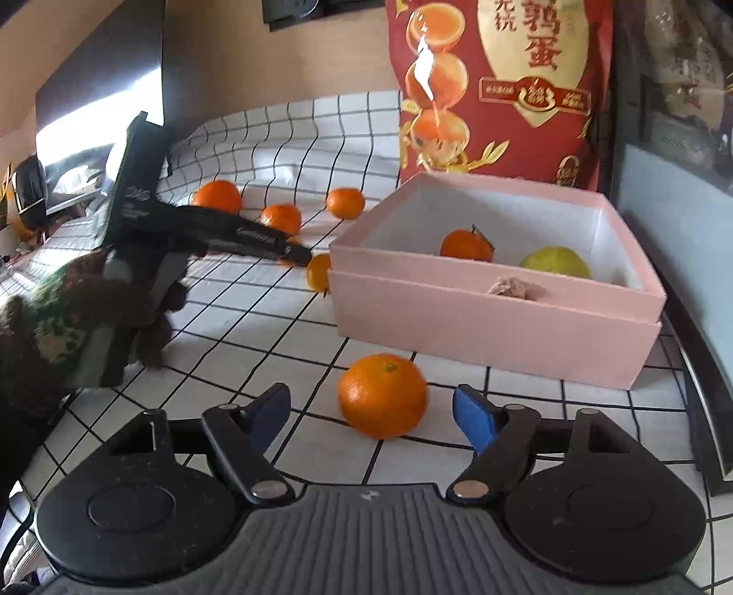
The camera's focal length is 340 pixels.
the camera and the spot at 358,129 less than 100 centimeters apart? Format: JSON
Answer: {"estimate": true}
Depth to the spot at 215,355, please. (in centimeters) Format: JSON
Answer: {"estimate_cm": 22.6}
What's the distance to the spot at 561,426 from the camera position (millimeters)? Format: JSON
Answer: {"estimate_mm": 77}
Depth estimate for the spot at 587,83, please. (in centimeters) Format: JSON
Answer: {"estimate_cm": 23.1}
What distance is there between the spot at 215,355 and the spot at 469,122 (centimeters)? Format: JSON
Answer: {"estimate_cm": 33.0}
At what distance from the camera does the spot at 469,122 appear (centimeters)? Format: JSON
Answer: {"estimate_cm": 31.4}
